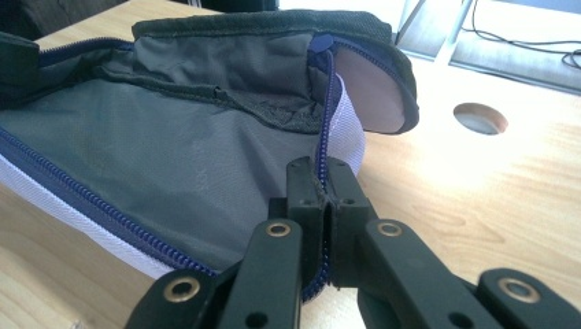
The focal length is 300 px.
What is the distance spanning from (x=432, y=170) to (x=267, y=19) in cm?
17.8

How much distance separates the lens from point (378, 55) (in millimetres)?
142

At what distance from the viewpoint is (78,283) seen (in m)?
0.187

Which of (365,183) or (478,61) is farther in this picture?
(478,61)

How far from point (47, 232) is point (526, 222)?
1.127ft

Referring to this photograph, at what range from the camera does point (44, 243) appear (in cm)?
20.6

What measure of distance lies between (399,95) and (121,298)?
0.201 m

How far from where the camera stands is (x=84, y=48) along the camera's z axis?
183 millimetres

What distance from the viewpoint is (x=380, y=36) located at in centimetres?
13.6

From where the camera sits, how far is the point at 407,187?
0.234m

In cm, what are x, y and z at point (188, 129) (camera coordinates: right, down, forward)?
(-4.9, -1.7, 14.3)

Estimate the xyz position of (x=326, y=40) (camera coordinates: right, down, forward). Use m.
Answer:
(0.017, -0.056, 0.134)

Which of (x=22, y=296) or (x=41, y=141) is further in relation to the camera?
(x=22, y=296)

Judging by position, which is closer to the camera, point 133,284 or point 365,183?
point 133,284

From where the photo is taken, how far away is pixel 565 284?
18.3cm

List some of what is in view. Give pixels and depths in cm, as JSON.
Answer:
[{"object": "pouch", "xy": [170, 158], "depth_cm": 12.7}]

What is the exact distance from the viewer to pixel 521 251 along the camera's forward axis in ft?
0.649

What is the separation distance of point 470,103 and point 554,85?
1.516 metres
